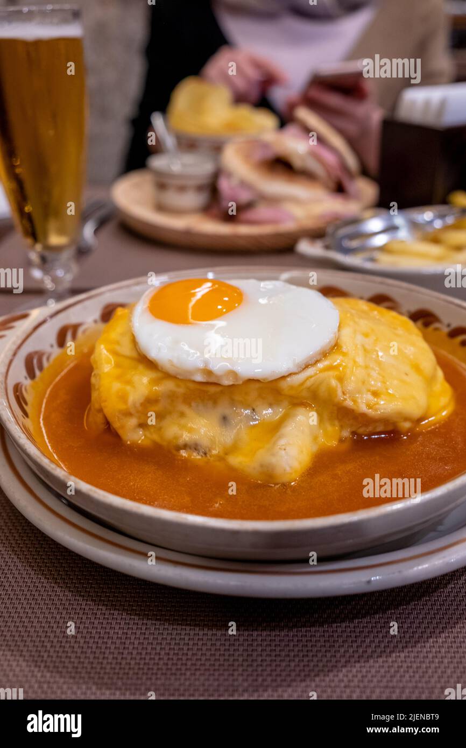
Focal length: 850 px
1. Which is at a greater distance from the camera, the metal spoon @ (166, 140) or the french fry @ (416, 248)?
metal spoon
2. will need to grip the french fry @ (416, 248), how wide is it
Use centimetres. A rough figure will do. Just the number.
1
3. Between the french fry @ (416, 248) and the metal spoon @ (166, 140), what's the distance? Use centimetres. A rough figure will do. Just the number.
32
